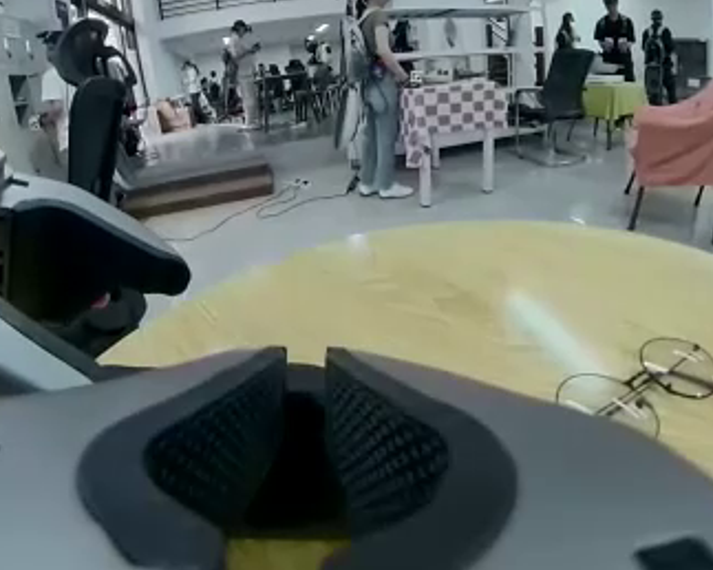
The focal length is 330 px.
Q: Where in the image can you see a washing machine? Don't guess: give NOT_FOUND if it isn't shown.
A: NOT_FOUND
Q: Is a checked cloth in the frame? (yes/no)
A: yes
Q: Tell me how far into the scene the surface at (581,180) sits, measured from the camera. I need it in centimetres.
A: 228 cm
